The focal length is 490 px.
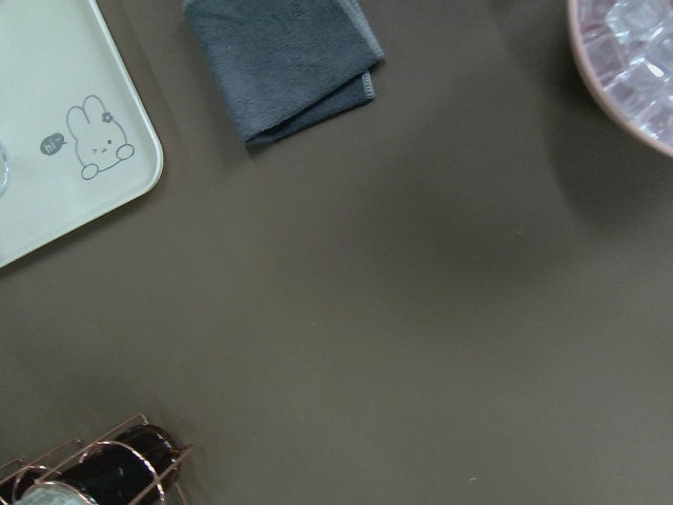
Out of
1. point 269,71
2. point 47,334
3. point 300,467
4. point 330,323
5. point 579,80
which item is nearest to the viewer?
point 579,80

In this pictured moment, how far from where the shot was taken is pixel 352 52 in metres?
0.362

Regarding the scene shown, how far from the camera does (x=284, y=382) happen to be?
0.428m

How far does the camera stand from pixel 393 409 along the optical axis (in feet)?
1.343

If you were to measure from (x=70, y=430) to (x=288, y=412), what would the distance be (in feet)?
0.775

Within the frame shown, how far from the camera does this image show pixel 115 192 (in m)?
0.433

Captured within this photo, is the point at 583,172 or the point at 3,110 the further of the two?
the point at 3,110

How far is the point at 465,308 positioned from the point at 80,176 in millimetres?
356

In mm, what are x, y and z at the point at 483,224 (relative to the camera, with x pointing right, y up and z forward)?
(111, 20, 370)

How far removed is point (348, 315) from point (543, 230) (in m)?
0.165

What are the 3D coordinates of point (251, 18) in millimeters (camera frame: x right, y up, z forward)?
(-66, 180, 376)

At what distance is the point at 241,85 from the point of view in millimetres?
383

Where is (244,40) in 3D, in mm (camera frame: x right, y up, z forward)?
(-73, 164, 379)

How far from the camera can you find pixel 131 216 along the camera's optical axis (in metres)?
0.436

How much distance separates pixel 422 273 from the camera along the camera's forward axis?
1.268ft

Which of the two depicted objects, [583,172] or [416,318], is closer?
[583,172]

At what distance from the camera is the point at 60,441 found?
1.625 feet

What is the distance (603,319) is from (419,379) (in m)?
0.147

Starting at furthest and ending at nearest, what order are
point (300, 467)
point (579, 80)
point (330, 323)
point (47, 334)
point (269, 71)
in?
point (47, 334) → point (300, 467) → point (330, 323) → point (269, 71) → point (579, 80)

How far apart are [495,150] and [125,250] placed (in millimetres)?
330

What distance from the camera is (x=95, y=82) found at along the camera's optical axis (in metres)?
0.422

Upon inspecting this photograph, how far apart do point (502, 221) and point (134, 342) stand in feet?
1.132

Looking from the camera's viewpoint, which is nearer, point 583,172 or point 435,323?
point 583,172
